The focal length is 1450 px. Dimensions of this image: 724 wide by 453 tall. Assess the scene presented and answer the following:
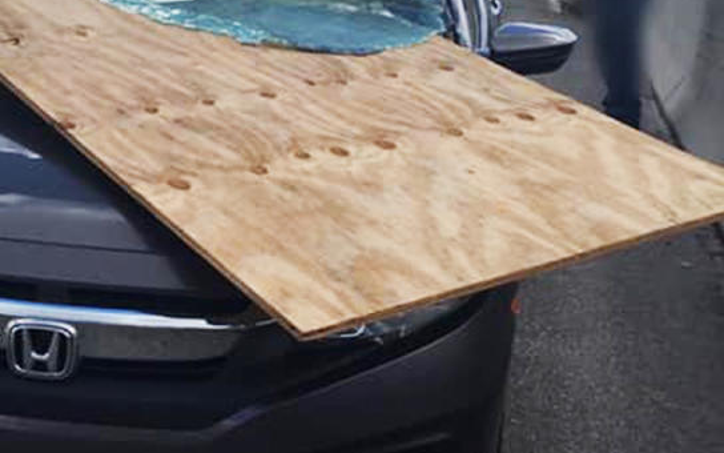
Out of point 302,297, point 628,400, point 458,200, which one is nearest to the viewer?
point 302,297

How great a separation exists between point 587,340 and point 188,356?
8.71 ft

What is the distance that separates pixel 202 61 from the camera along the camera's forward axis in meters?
4.38

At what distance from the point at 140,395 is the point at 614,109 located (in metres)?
5.83

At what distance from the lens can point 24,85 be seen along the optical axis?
12.6 feet

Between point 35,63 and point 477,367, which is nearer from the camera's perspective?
point 477,367

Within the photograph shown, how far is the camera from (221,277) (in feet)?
10.3

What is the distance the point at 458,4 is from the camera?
5.29 meters

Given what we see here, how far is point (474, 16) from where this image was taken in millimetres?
5466

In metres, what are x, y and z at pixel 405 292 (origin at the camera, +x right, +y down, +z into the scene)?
(0.09, 0.14, 3.01)

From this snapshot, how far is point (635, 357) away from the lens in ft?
17.4

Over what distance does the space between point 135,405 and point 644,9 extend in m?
5.84

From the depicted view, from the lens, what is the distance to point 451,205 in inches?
137

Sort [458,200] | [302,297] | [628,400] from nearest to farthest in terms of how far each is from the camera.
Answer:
[302,297] < [458,200] < [628,400]

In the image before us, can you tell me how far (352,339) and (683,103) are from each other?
6.12m

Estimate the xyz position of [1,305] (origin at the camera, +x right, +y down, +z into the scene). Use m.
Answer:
(-0.77, 0.17, 3.07)

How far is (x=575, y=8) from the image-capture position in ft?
54.5

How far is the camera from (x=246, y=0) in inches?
199

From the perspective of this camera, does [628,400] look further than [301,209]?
Yes

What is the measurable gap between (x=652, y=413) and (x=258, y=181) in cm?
187

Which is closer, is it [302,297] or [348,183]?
[302,297]

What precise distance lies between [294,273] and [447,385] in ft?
1.61

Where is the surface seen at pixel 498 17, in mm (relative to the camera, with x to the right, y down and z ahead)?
(707, -1083, 7594)
